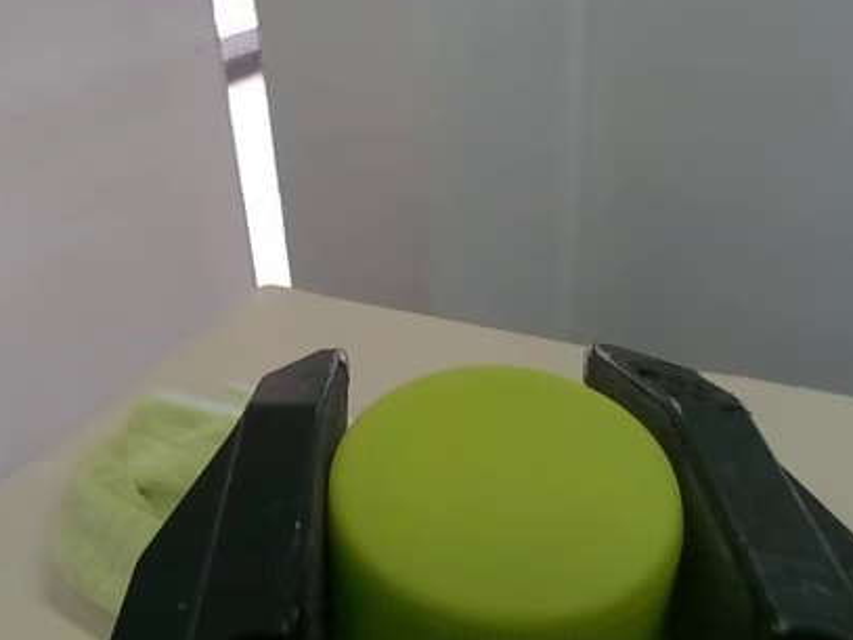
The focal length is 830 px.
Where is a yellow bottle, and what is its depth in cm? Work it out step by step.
Location: (506, 504)
Endpoints: (332, 582), (669, 582)
Apparent size = 669 - 332 = 337 px
True size: about 2.7 cm
Distance = focal length * true size / apparent size = 830 * 2.7 / 337 = 6.6 cm
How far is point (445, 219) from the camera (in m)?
0.81
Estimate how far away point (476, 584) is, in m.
0.06
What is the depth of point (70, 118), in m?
0.60
